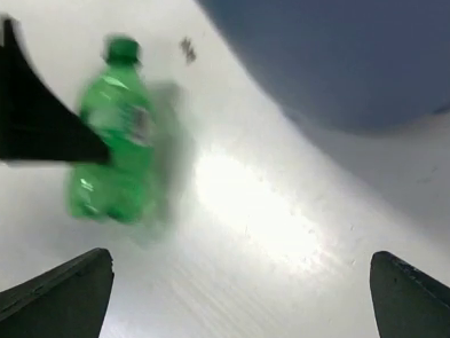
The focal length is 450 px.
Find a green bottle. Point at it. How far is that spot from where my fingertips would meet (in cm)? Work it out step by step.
Where the fingertips would meet: pixel (238, 260), depth ≈ 14.9 cm
Green bottle: pixel (115, 155), depth ≈ 35.2 cm
Ahead = object depth - fingertip depth = 35.2 - 14.9 = 20.3 cm
Right of the fingertips ≈ -10.5 cm
Down from the fingertips ≈ -5.6 cm
Total distance = √(ahead² + right² + down²) = √(20.3² + (-10.5)² + (-5.6)²) = 23.5 cm
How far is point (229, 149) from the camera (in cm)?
39.2
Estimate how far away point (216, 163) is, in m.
0.392
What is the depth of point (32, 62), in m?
0.503
